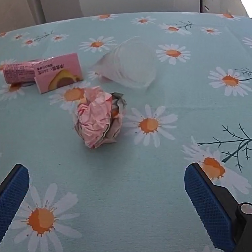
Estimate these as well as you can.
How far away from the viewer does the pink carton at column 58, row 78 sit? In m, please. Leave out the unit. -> 0.263
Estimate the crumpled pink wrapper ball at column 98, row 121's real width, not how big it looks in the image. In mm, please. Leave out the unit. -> 39
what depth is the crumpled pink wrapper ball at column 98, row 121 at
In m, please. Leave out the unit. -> 0.161
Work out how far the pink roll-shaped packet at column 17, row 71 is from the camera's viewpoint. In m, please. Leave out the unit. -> 0.275
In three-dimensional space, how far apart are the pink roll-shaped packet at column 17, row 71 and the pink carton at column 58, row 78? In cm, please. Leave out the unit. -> 6.7
